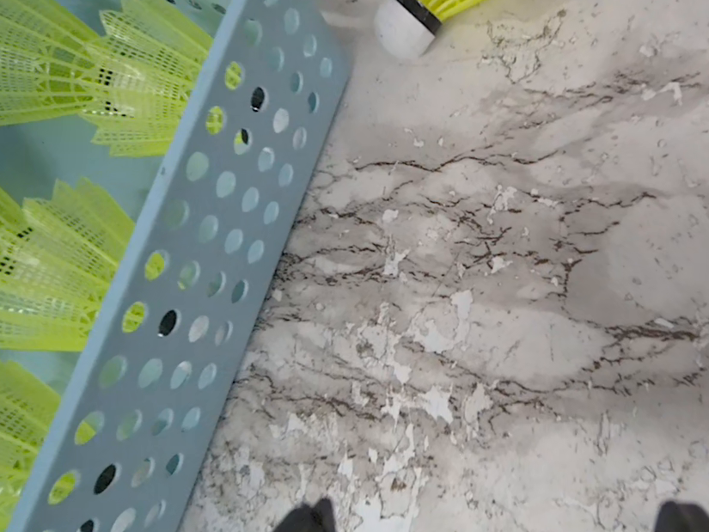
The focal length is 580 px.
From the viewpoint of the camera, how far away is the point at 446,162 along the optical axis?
235 millimetres

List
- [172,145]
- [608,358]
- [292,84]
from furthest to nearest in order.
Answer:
[292,84], [608,358], [172,145]

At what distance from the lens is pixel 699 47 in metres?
0.205

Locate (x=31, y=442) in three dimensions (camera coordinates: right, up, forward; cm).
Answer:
(-10.3, -5.3, 22.6)

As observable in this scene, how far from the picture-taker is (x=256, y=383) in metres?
0.245

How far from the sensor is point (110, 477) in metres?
0.198

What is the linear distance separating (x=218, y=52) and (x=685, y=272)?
171 millimetres

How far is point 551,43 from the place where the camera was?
0.751 feet

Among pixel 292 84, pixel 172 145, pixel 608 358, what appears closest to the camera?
pixel 172 145

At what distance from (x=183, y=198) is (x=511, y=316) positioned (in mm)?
118

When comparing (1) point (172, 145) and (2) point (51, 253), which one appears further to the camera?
(2) point (51, 253)

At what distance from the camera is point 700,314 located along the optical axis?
7.37 inches

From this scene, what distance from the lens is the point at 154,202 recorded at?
6.83 inches

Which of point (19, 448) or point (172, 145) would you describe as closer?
point (172, 145)

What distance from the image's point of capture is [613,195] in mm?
207

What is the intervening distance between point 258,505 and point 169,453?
1.54 inches

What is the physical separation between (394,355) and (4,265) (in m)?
0.162

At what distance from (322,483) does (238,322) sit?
0.064 meters

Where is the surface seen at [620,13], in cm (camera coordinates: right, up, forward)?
(11.3, 10.0, 22.0)

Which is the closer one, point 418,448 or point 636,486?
point 636,486

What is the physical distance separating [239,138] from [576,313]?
0.432 ft

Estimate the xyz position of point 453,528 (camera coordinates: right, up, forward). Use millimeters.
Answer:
(37, -85, 206)

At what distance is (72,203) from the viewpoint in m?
0.226
